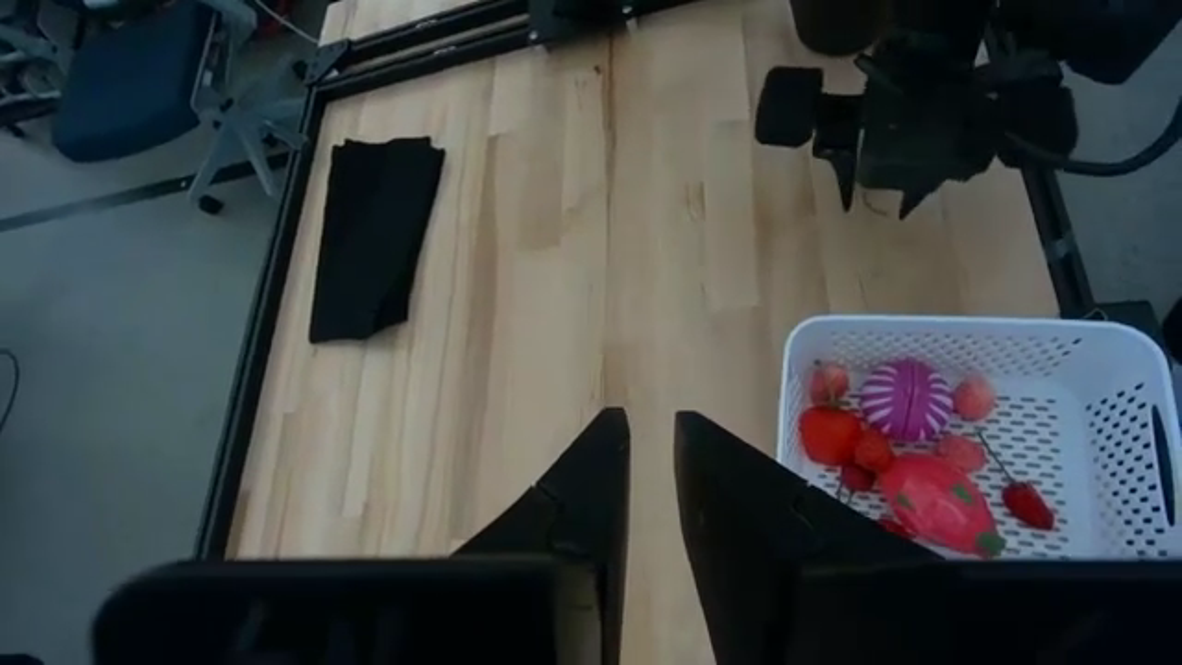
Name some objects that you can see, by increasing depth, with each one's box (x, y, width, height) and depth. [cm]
1. pink toy fruit: [877, 454, 128, 104], 36.3 cm
2. red toy strawberry: [979, 430, 76, 100], 37.6 cm
3. white plastic basket: [778, 316, 404, 242], 38.5 cm
4. pink toy fruit: [936, 434, 52, 39], 38.6 cm
5. purple striped ball: [859, 358, 94, 83], 38.7 cm
6. red toy strawberry: [853, 429, 43, 44], 38.9 cm
7. pink toy fruit: [953, 375, 42, 46], 40.1 cm
8. red toy strawberry: [798, 406, 64, 61], 40.6 cm
9. pink toy fruit: [809, 362, 41, 43], 43.4 cm
10. black folded cloth: [308, 137, 137, 207], 65.7 cm
11. blue office chair: [52, 0, 251, 214], 166.5 cm

